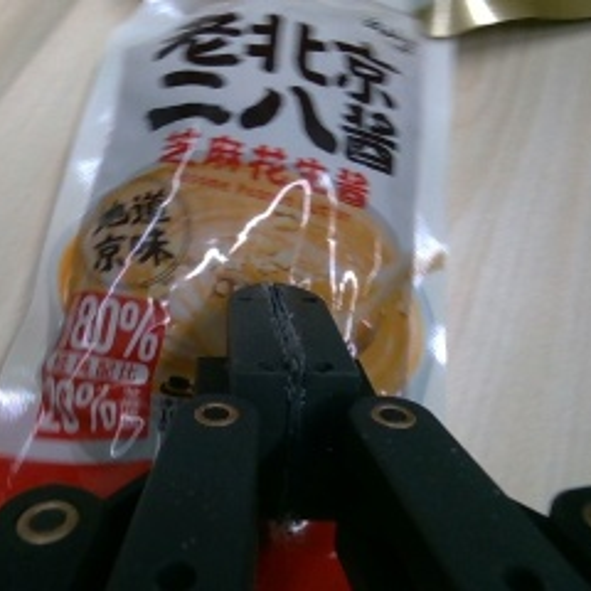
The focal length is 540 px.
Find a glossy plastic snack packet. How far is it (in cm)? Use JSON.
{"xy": [254, 176], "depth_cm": 11.2}
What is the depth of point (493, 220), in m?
0.137
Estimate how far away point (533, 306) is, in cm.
13.0
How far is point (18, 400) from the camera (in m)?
0.108
